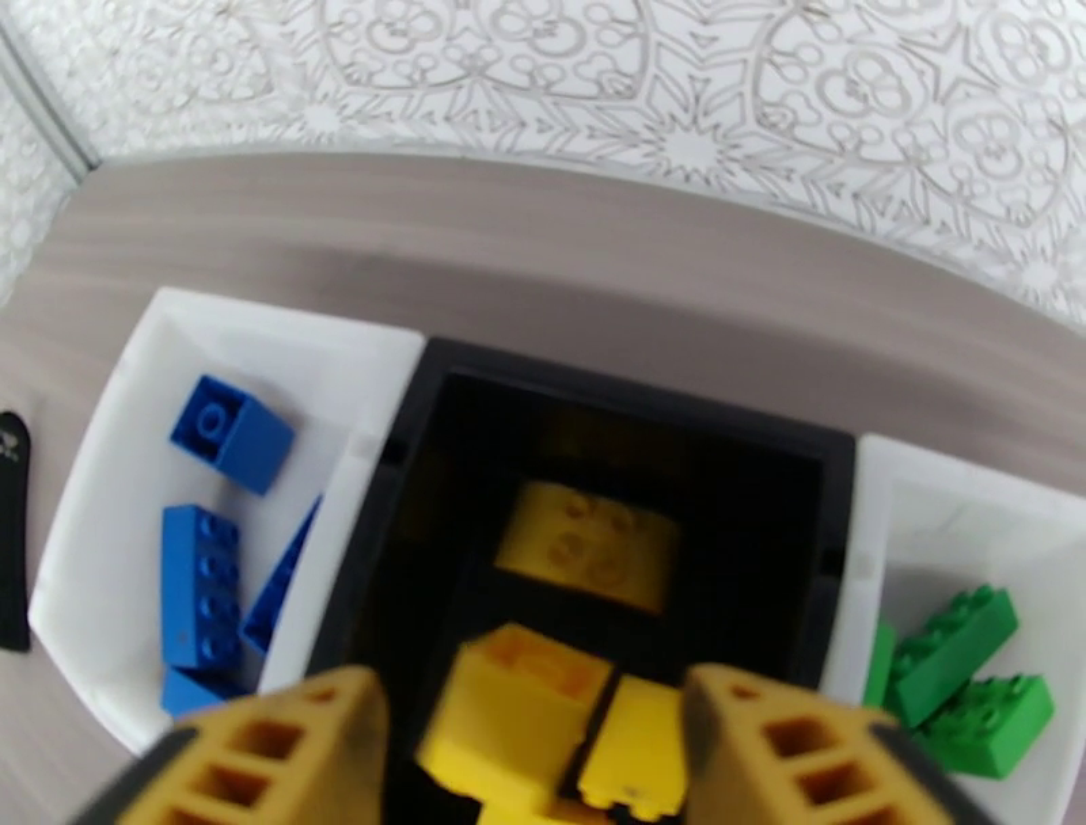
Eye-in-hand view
Should I tell a person facing the camera to turn to their left from the blue brick seen at (224, 425) to find the yellow brick seen at (574, 539)?
yes
To shrink the gap between the yellow brick seen at (574, 539) and the green lego seen at (937, 660), which way in the picture should the yellow brick seen at (574, 539) be slid, right or left?
right
If this photo were rotated 180 degrees, would the green lego seen at (937, 660) end up to the left or right of the blue brick seen at (224, 425)?
left
